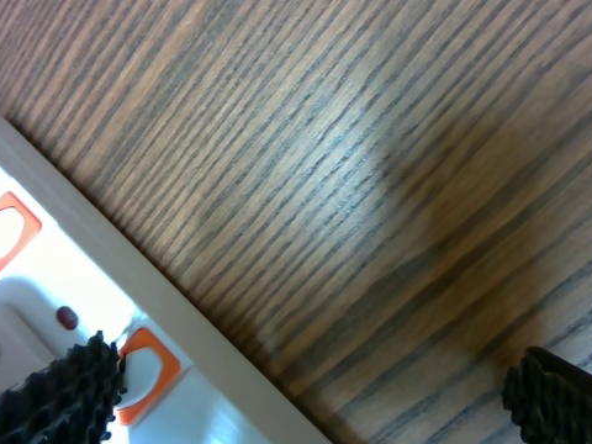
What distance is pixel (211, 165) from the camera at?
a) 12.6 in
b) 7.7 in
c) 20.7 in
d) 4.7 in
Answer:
d) 4.7 in
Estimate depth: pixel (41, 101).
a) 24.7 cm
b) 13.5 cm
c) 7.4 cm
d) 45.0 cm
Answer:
b) 13.5 cm
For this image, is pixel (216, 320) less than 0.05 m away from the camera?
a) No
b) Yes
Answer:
a) No
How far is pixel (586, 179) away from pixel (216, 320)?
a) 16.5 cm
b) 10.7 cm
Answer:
b) 10.7 cm
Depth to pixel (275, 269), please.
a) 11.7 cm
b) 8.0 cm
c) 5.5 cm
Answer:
a) 11.7 cm
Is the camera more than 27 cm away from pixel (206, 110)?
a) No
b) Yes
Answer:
a) No
